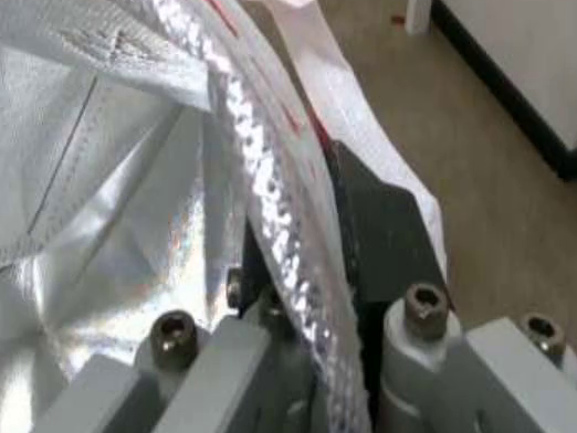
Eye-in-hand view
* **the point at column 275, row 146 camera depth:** 88 millimeters
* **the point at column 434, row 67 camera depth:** 1235 millimeters
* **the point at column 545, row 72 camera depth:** 1052 millimeters
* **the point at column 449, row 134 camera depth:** 1129 millimeters
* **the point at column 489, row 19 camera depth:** 1154 millimeters
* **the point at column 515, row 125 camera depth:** 1151 millimeters
